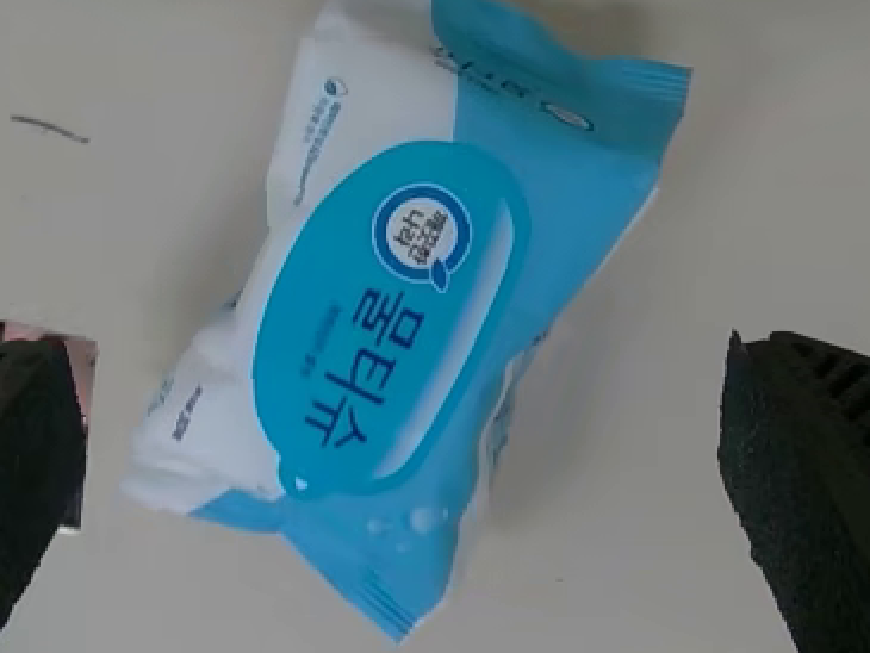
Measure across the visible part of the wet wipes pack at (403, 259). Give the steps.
Actual size ≈ 13.4 cm
Edge pixels: (263, 530), (529, 18)
Apparent size = √((529 - 263)² + (530 - 18)²) = 577 px
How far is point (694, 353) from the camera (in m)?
0.248
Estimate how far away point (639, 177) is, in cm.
19.5
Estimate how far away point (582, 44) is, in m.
0.240
